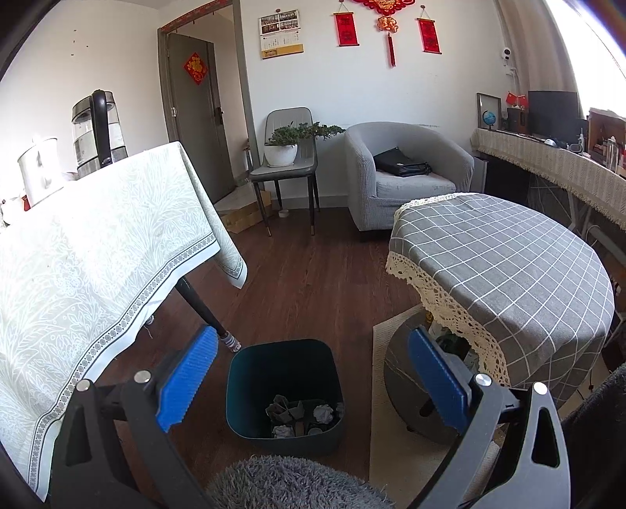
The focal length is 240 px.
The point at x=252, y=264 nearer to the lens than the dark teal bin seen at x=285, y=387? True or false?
false
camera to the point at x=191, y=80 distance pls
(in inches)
69.2 in
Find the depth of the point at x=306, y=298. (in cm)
104.5 cm
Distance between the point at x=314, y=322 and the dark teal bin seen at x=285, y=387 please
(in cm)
35.6 cm
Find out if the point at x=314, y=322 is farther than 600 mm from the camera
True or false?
true
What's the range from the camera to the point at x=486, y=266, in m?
0.274 m
